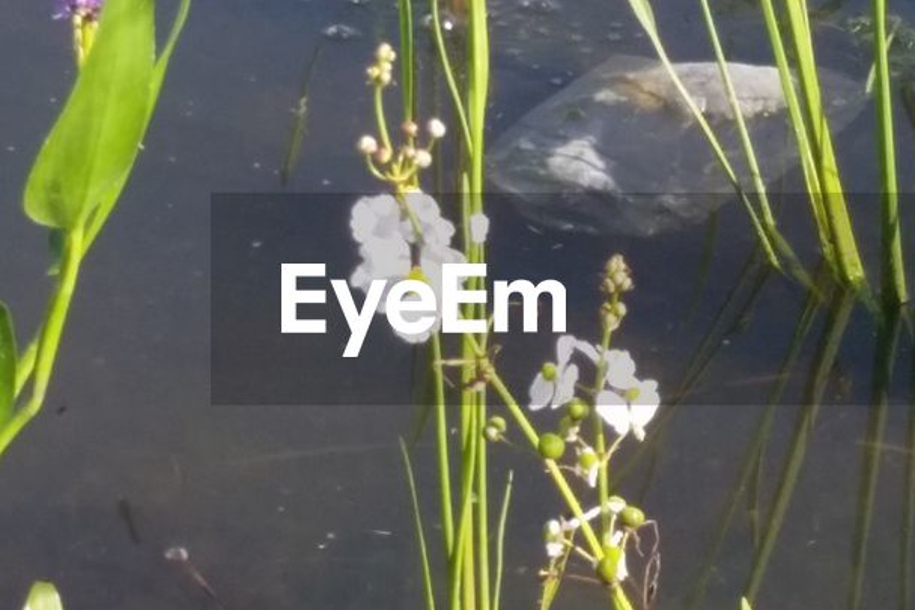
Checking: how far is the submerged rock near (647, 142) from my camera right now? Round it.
~190 centimeters.
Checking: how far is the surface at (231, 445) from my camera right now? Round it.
~168 centimeters.
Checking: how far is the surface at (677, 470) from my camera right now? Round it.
~167 centimeters.
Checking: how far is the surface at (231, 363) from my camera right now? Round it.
~174 centimeters.
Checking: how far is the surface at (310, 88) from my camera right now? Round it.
~196 centimeters.
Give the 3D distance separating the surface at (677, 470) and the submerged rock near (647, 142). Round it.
~29 centimeters.
